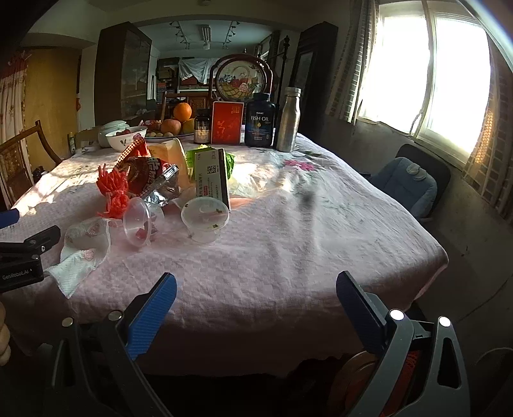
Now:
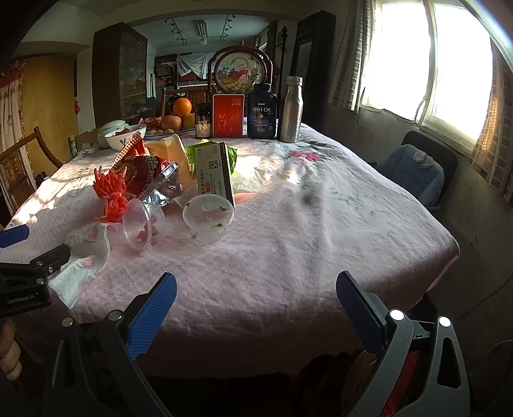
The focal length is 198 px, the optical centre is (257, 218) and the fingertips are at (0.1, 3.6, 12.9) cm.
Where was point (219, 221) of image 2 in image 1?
[215, 222]
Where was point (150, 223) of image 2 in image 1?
[150, 220]
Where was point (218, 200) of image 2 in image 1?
[215, 203]
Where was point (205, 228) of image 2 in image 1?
[201, 228]
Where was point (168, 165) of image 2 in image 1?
[169, 167]
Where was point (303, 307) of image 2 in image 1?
[291, 304]
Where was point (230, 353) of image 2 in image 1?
[221, 347]
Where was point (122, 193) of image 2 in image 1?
[125, 191]
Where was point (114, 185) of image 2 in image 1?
[117, 183]
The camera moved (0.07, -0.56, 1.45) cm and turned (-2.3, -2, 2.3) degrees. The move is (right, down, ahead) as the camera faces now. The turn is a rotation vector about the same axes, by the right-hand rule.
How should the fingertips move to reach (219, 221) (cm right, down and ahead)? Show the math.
In image 1: (215, 222)
Lens distortion: small
With the camera's turn undone = (215, 222) rotated by (2.3, 2, -2.3) degrees = (222, 216)
Disparity in y = 216 - 221 = -5 px, too small to triangulate
Depth by eye ≈ 20.6 cm
Right of the camera = (x - centre x) * depth / focal length = (219 - 257) * 20.6 / 198 = -4.0 cm
Down from the camera = (y - centre y) * depth / focal length = (221 - 218) * 20.6 / 198 = 0.3 cm
From the fingertips = (right, down, depth) - fingertips = (-4.0, 0.3, 20.6) - (0.1, 3.6, 12.9) = (-4.1, -3.3, 7.7) cm
Between the fingers? no
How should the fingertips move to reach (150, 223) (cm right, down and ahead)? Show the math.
In image 1: (150, 220)
Lens distortion: too large to triangulate
Depth by eye ≈ 18.0 cm
Right of the camera ≈ -10.9 cm
Down from the camera ≈ 0.5 cm
From the fingertips = (right, down, depth) - fingertips = (-10.9, 0.5, 18.0) - (0.1, 3.6, 12.9) = (-11.0, -3.1, 5.1) cm
Between the fingers? no
